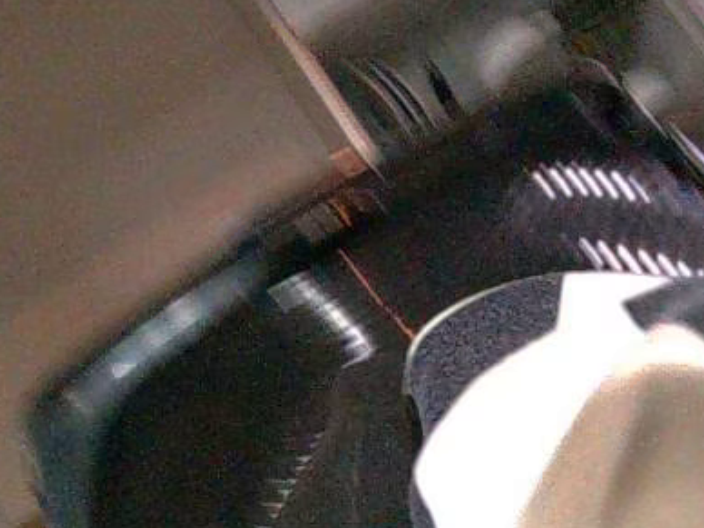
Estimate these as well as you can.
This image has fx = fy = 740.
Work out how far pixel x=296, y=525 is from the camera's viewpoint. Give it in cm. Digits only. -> 6.5
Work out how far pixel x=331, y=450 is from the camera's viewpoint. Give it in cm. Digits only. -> 6.9
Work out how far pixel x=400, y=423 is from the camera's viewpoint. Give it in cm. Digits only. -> 6.9
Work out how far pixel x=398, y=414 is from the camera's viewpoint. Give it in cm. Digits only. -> 7.0
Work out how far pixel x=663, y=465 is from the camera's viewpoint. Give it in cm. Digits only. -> 6.2
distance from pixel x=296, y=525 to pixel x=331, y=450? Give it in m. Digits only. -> 0.008
